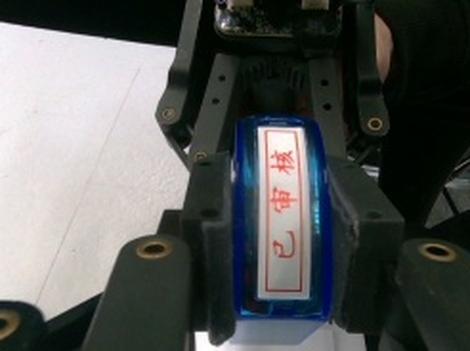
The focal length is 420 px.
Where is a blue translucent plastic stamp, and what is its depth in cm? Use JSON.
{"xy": [281, 220], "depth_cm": 9.6}
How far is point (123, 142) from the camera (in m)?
0.356
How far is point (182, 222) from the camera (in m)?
0.083
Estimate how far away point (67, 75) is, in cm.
41.4
